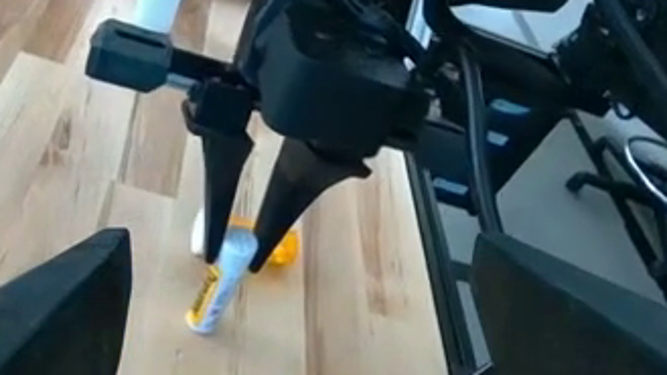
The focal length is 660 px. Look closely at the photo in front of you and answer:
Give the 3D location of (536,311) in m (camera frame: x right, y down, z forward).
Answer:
(0.027, 0.016, 0.093)

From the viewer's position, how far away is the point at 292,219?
0.309m

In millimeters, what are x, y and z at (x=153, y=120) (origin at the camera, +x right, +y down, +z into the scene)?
(-130, -48, 458)

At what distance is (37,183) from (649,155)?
2.560m

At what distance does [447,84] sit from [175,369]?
196mm

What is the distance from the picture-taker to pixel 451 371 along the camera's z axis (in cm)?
41.8

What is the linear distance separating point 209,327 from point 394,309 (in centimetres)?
13.2

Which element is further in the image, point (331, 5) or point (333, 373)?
point (333, 373)

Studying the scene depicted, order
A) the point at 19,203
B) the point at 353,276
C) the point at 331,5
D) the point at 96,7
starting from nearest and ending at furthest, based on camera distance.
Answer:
the point at 331,5
the point at 19,203
the point at 353,276
the point at 96,7

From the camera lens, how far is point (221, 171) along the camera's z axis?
306mm

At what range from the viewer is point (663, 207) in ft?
7.825

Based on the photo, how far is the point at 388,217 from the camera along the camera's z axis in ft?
1.623

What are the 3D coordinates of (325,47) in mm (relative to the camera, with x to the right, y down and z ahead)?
(-4, -53, 249)

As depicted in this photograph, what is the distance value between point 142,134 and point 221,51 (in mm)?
142

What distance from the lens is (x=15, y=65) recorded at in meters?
0.434

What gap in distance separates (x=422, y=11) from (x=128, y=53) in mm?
127

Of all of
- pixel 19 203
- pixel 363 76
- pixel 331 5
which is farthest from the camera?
pixel 19 203

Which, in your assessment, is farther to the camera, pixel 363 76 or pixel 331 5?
pixel 331 5

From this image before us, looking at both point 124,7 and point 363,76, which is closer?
point 363,76

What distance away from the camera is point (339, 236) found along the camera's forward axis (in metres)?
0.459

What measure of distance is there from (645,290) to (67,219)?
6.812ft

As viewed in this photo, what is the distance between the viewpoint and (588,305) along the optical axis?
8.3 cm

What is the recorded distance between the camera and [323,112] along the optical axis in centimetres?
24.8
